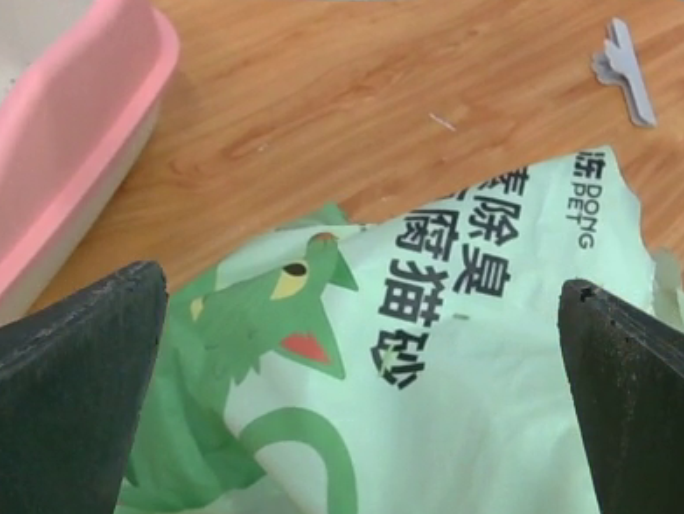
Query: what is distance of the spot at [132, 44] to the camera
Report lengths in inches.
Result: It's about 16.8 inches away.
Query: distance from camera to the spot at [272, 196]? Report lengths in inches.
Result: Somewhere near 20.3 inches.
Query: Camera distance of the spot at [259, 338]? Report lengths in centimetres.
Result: 31.3 centimetres.
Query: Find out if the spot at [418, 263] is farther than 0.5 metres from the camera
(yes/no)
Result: No.
